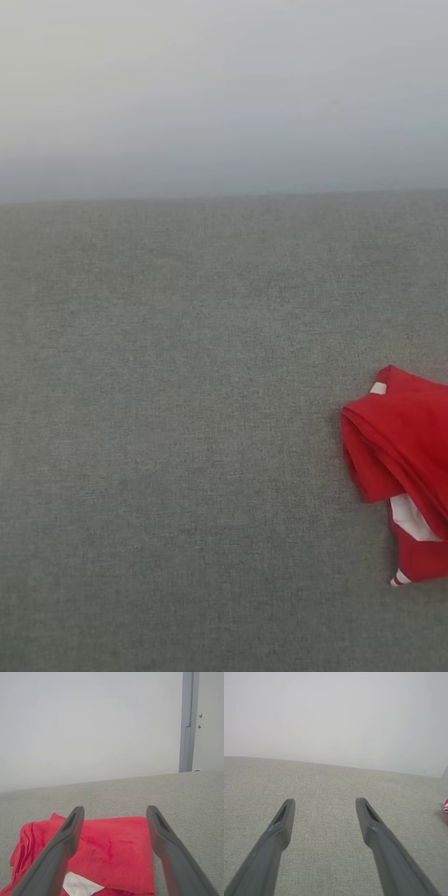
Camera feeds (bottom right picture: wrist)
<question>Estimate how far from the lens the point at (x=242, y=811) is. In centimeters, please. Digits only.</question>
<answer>26.7</answer>
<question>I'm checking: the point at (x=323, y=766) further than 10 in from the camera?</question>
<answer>yes</answer>
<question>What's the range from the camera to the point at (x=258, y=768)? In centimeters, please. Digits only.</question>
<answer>41.3</answer>
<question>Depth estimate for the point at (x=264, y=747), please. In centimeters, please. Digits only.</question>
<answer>62.1</answer>
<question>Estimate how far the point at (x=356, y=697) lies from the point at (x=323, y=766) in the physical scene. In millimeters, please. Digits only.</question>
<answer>306</answer>
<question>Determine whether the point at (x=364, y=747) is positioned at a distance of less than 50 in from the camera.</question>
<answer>yes</answer>
